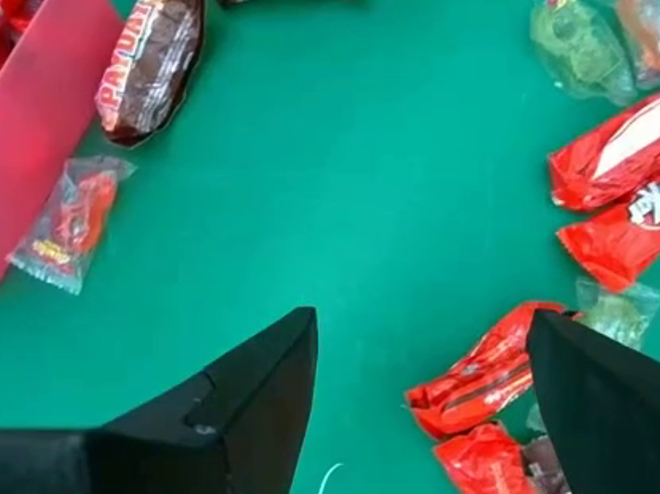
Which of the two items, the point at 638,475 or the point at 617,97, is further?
the point at 617,97

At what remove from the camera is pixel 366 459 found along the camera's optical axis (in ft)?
0.787

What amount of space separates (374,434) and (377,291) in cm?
6.7

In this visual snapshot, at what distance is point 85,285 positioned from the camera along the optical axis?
0.273 m

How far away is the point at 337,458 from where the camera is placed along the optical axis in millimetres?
242

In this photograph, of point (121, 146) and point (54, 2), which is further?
point (121, 146)

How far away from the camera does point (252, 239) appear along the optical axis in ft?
0.867

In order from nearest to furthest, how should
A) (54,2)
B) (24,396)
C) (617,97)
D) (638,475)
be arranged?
(638,475)
(54,2)
(617,97)
(24,396)

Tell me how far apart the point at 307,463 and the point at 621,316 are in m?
0.158

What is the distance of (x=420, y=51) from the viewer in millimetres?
268

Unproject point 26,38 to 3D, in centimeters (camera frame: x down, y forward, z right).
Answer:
(-8.7, 22.1, -12.7)

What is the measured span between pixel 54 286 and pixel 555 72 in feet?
0.920

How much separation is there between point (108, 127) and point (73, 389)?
133 millimetres

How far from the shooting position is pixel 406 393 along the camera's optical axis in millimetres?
219

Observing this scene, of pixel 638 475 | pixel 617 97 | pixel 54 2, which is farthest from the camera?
pixel 617 97

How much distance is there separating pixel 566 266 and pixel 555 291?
0.045 feet

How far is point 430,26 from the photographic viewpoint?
27.0 centimetres

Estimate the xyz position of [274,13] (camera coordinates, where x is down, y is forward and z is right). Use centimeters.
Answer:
(-12.8, 28.3, -3.0)

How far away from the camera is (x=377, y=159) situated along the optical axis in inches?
10.32

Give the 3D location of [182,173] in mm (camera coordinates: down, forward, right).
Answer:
(-38, 275, -77)

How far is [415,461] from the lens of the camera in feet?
0.777

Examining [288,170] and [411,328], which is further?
[288,170]

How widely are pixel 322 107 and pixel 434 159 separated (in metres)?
0.065
